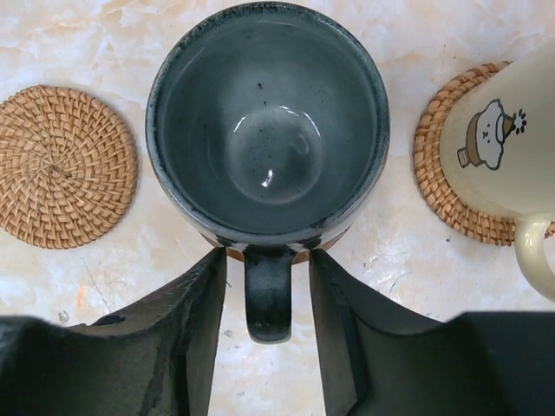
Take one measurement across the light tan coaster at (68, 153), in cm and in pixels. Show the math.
Real size: about 9.5 cm
Edge pixels: (68, 88), (68, 247)
Apparent size = 247 - 88 = 159 px
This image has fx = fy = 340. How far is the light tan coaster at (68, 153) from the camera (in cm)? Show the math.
Distance = focal length * real size / apparent size = 340 * 9.5 / 159 = 20.3 cm
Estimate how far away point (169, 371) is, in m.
0.069
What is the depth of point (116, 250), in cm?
20.7
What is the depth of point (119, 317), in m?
0.076
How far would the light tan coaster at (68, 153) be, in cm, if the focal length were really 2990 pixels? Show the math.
Distance = focal length * real size / apparent size = 2990 * 9.5 / 159 = 178.6 cm
